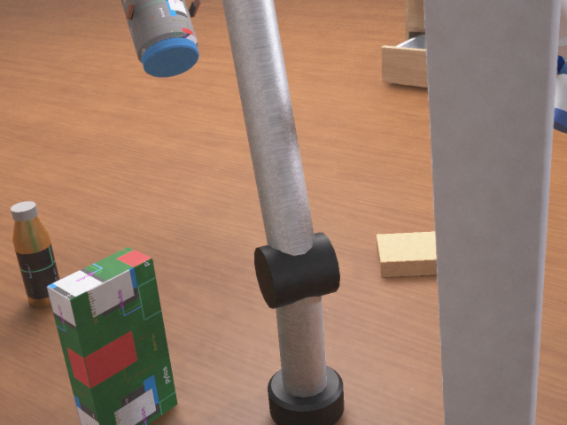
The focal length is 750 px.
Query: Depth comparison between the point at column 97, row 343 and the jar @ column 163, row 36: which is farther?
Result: jar @ column 163, row 36
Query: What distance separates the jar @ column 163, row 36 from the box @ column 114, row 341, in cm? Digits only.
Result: 45.1
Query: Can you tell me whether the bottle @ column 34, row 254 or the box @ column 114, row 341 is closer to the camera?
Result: box
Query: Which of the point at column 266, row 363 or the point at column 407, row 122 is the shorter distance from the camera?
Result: point at column 266, row 363
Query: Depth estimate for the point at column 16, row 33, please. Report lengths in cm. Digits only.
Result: 256.4
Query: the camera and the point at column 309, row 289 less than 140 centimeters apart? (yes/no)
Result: Yes
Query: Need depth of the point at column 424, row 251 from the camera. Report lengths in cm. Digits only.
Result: 97.9
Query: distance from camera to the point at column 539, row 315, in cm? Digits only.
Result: 37.2
